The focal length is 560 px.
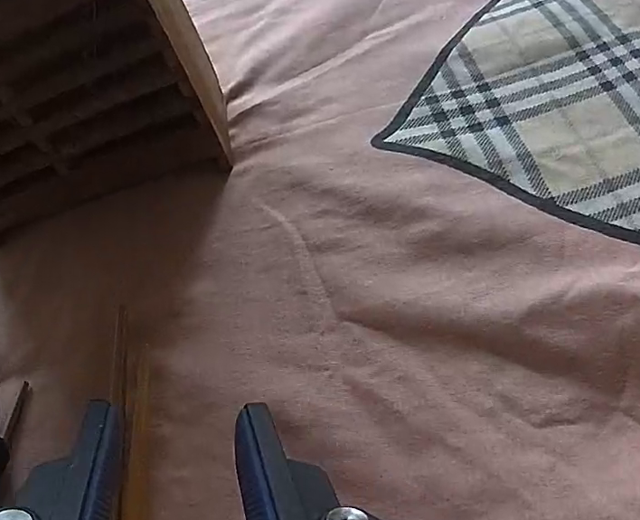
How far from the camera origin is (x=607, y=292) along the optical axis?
160 mm

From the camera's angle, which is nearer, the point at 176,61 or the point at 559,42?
the point at 176,61

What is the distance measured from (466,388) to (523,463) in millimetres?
29

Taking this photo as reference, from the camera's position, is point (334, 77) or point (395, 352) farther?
point (334, 77)

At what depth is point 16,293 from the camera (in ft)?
0.75

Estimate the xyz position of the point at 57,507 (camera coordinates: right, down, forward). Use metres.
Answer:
(-0.041, 0.042, 0.078)

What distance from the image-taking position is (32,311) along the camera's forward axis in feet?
0.71

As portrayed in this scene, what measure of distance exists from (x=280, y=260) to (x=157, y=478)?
8.9cm

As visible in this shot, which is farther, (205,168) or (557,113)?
(205,168)

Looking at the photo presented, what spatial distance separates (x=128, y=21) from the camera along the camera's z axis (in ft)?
0.61

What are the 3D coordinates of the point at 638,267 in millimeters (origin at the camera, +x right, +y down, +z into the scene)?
(106, 2, 162)

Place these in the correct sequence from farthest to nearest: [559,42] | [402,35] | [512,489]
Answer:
[402,35] → [559,42] → [512,489]

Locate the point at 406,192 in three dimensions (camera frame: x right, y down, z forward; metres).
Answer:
(0.033, -0.025, 0.208)

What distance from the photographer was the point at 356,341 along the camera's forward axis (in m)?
0.18

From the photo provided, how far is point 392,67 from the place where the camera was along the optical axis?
26.0 centimetres

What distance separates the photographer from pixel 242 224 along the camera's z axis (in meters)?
0.22

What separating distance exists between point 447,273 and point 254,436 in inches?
3.76

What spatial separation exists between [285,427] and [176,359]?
0.161ft

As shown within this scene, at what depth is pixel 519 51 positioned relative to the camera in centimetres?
24.1

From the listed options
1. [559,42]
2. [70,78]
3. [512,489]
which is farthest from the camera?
[559,42]

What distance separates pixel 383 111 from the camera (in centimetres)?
24.2

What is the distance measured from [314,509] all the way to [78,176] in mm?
200

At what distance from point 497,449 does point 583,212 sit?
88mm
